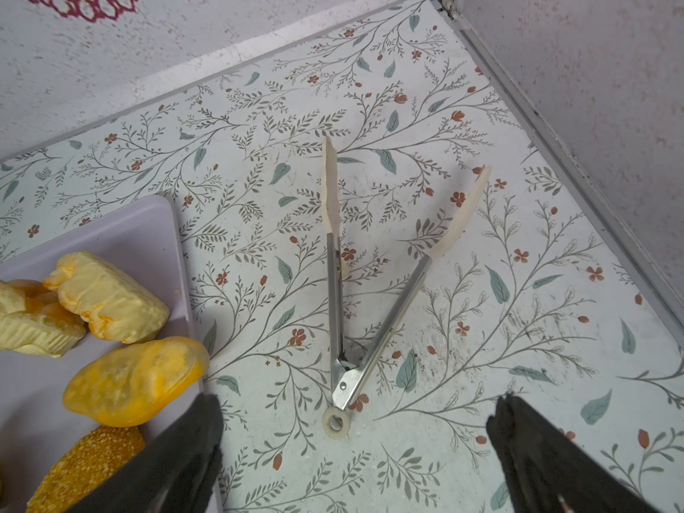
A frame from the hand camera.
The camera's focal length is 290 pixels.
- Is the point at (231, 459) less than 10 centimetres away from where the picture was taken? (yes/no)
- No.
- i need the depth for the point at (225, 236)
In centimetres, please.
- From where the picture was taken, the point at (225, 236) is about 33.5 centimetres away.
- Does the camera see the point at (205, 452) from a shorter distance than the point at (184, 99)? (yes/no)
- Yes.
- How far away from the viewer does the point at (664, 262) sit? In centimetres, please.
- The point at (664, 262) has a depth from the camera of 26.4 centimetres.
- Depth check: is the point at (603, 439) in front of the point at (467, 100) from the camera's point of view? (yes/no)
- Yes.
